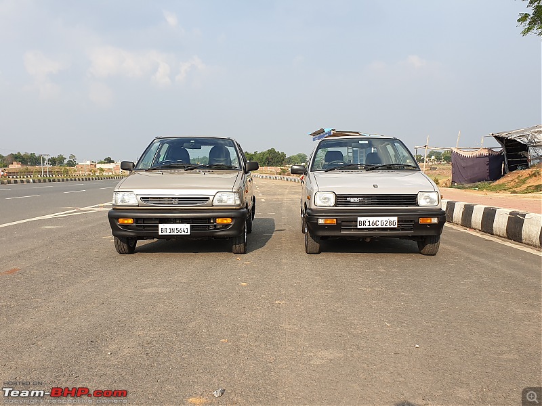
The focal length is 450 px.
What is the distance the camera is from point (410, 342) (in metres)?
3.11

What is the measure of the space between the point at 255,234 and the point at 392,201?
3.17 metres

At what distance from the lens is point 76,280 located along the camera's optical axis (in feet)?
15.5

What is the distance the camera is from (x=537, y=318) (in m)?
3.64

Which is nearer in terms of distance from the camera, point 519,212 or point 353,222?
point 353,222

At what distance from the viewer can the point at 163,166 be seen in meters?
6.87

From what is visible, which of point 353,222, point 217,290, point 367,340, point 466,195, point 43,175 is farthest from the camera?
point 43,175

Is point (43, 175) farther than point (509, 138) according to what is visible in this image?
Yes

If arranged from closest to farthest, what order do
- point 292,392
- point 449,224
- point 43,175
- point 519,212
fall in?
point 292,392
point 519,212
point 449,224
point 43,175

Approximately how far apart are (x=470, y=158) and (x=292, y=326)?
25.6 meters

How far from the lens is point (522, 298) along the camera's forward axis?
4.21m

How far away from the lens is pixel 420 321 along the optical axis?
354cm

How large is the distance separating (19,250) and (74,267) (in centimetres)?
154

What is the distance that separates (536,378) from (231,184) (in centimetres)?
410

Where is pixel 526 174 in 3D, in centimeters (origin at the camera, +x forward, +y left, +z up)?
(2169, -1229, 135)

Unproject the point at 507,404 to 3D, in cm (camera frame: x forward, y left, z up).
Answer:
(231, -121, -103)

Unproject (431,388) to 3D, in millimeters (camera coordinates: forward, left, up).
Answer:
(2465, -875, -1012)

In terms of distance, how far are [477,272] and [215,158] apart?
13.5 ft

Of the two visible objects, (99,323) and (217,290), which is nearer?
(99,323)

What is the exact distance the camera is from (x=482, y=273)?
17.1ft

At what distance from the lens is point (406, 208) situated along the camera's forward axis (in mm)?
5695

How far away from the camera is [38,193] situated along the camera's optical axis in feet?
62.4

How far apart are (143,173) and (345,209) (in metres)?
2.91
